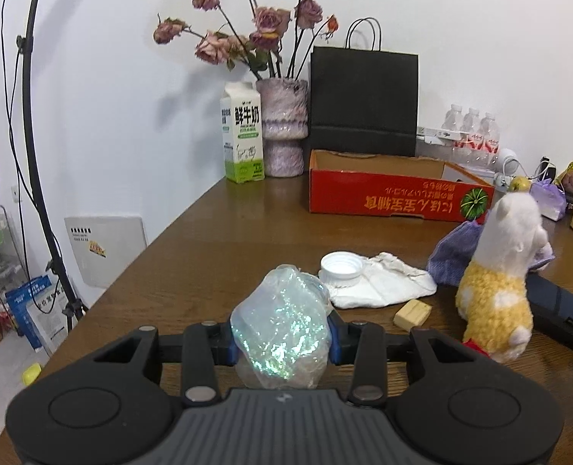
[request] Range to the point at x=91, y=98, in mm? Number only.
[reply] 728
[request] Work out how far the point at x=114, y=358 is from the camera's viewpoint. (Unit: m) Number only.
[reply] 0.074
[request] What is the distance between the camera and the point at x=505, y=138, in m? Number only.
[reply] 0.661
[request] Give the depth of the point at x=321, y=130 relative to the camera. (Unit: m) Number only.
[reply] 0.632
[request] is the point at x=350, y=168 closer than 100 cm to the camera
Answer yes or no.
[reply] yes
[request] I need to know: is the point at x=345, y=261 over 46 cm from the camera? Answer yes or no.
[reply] no
